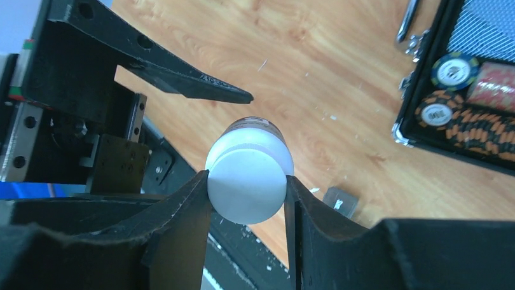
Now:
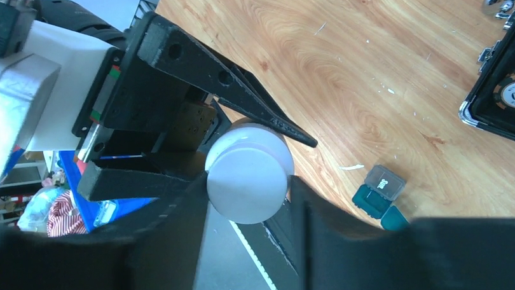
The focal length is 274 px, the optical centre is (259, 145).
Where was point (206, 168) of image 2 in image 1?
moved
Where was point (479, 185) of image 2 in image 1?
[418, 194]
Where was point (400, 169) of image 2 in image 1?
[352, 188]
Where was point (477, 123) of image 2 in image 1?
[407, 141]
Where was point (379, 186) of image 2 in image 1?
[335, 206]
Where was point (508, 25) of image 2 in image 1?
[417, 58]
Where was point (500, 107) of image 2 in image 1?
[422, 126]
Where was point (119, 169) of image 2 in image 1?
moved
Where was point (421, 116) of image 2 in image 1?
[362, 138]
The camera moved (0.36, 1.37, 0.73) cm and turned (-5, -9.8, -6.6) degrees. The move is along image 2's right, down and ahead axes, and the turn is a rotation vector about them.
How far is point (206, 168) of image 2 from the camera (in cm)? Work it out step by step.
Same point in image 1: it moved, so can't triangulate
Depth: about 14.5 cm
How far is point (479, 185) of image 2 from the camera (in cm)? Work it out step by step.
Same point in image 1: (418, 194)
Lens distortion: small
Corrected for the turn = (418, 194) rotated by (5, 9.8, 6.6) degrees = (478, 197)
Parallax in y = 197 - 185 = 12 px
Pixels from centre = 197 - 145 = 52 px
Depth = (focal length * move down - pixels from centre * move ahead) / parallax = (274 * 1.37 - 52 * 0.73) / 12 = (375.38 - 37.96) / 12 = 337.42 / 12 = 28.1 cm
